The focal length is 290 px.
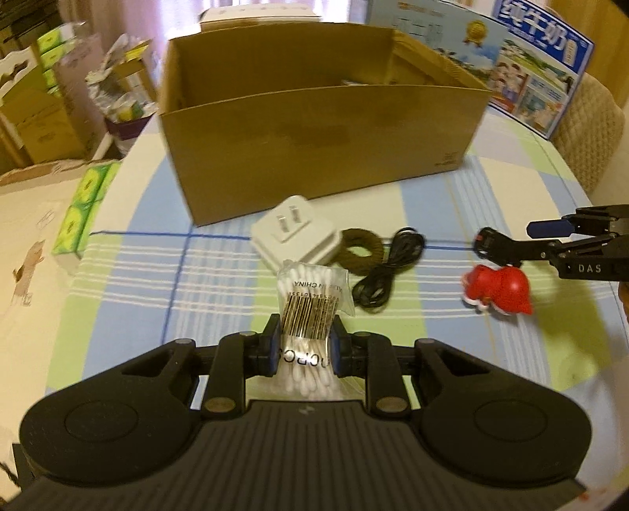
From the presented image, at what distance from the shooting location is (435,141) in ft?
0.94

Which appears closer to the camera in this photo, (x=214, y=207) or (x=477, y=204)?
(x=214, y=207)

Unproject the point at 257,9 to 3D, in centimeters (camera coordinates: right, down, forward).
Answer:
(-8.0, -38.7, 34.6)

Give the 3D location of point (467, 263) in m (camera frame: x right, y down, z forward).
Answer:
(0.167, 0.013, 0.275)

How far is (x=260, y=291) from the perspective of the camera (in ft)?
0.80

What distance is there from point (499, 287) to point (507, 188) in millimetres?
213

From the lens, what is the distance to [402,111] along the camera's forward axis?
0.23 meters

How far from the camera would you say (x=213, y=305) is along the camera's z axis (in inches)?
9.20

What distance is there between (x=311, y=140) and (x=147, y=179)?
0.687ft

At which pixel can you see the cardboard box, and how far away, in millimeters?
(315, 130), 224 millimeters

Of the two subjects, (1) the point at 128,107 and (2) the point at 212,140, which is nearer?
(2) the point at 212,140

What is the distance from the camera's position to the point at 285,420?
2.21 inches

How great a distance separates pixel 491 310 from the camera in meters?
0.24

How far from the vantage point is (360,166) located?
0.28 m

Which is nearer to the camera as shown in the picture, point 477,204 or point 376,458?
point 376,458

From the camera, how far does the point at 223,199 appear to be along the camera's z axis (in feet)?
0.83

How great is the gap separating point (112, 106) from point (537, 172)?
1.13 m

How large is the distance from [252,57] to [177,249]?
27.4cm
